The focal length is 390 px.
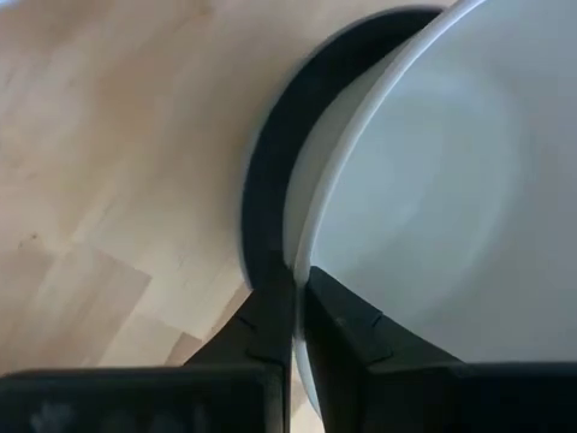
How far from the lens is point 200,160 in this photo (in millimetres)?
182

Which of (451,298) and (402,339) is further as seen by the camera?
(451,298)

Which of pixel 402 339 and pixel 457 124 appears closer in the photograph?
pixel 402 339

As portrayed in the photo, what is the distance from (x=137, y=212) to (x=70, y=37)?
76 millimetres

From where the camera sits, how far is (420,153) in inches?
6.30

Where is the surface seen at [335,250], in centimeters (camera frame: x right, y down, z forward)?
(1.9, 1.4, 16.0)

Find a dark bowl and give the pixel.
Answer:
[281, 156]

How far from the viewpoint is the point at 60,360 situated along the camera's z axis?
0.181m

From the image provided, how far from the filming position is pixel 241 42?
175mm

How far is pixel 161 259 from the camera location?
18.8 cm

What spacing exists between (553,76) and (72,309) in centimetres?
22.0

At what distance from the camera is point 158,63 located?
0.164 meters

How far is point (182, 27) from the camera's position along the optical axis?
0.537 ft

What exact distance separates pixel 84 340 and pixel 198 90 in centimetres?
13.0

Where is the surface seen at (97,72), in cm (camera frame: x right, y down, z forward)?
(-7.9, -5.9, 15.6)

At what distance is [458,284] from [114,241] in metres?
0.157

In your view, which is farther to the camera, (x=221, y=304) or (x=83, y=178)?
(x=221, y=304)

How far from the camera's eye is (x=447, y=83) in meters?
0.145
